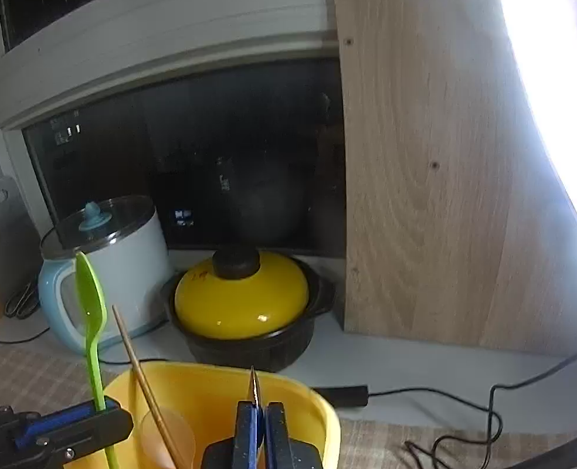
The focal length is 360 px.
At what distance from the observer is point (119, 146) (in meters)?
0.55

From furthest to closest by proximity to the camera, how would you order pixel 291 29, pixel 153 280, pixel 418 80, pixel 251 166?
1. pixel 251 166
2. pixel 153 280
3. pixel 291 29
4. pixel 418 80

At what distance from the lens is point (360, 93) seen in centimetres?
33.8

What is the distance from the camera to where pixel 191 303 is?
0.36 meters

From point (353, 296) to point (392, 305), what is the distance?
0.155ft

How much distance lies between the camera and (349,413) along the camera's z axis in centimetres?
32.0

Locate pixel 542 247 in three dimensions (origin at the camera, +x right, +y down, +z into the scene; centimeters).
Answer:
(28.2, -0.4, 33.1)

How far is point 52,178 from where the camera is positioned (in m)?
0.61

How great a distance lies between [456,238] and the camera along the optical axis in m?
0.36

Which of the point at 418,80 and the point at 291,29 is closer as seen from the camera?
the point at 418,80

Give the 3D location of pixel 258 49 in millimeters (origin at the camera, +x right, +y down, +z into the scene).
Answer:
(-29, -223, 390)

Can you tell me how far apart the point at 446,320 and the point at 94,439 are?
0.39 metres

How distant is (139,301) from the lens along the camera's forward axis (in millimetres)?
427

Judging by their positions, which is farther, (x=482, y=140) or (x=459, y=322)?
(x=459, y=322)

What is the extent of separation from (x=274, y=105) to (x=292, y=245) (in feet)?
0.71

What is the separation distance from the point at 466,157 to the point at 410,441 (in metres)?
0.28

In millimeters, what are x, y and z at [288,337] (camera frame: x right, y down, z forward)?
(1, 102, 347)

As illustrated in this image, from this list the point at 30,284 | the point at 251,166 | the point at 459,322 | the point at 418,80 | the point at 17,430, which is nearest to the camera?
the point at 17,430

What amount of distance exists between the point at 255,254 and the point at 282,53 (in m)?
0.24

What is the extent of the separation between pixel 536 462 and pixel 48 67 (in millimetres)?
727

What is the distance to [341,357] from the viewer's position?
15.46 inches

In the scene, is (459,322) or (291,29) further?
(459,322)

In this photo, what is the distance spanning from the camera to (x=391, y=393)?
339 millimetres
